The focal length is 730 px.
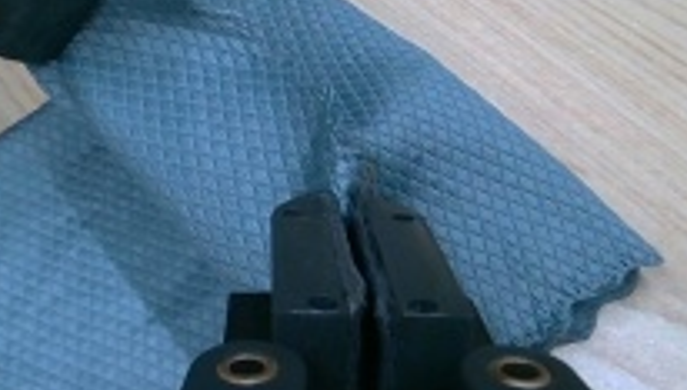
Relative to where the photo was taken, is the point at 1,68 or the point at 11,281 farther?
the point at 1,68

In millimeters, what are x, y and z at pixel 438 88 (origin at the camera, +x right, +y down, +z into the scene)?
(19, -22, 151)

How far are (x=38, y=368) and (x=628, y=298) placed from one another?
0.398ft

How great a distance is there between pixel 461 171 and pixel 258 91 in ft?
0.14

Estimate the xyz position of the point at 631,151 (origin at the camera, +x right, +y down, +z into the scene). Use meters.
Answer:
(0.064, -0.009, 0.168)

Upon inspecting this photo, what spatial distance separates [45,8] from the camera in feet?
0.41

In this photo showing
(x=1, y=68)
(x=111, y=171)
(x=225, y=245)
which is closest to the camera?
(x=225, y=245)

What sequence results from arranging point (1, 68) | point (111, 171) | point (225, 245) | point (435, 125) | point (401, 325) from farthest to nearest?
point (1, 68), point (111, 171), point (435, 125), point (225, 245), point (401, 325)

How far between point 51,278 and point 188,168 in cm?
5.6

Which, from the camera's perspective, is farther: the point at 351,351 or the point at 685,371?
the point at 685,371

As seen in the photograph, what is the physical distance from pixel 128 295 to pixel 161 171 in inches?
1.58

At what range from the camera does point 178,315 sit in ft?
0.47

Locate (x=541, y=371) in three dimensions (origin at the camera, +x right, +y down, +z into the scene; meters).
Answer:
(0.019, 0.017, 0.072)

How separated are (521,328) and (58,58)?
0.317ft

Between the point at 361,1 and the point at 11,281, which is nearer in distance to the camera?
the point at 11,281

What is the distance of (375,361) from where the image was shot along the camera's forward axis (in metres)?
0.08

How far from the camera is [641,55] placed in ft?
0.60

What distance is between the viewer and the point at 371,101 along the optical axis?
142mm

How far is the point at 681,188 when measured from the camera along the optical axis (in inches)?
6.41

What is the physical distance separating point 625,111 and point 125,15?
11.4 cm

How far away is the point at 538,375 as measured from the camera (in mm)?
72

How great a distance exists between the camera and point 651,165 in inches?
6.53

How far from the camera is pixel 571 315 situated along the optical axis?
13.6 centimetres
